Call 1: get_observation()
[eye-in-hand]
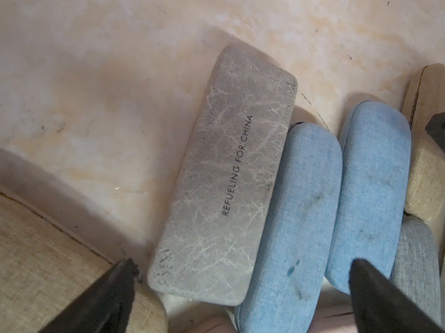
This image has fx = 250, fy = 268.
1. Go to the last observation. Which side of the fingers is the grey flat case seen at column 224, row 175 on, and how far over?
Left by 1.0 centimeters.
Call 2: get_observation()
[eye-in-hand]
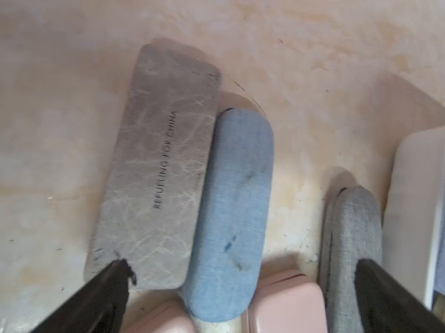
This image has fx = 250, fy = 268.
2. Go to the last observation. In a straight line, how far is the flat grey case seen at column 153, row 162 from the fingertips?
10.3 centimeters.
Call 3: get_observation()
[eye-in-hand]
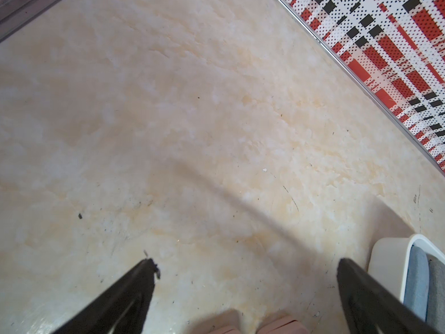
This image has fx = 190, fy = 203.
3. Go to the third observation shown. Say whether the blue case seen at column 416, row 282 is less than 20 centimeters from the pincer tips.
No.
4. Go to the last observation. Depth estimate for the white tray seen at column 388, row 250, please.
33.5 centimeters.
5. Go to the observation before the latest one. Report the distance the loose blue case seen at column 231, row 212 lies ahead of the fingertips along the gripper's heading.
8.2 centimeters.
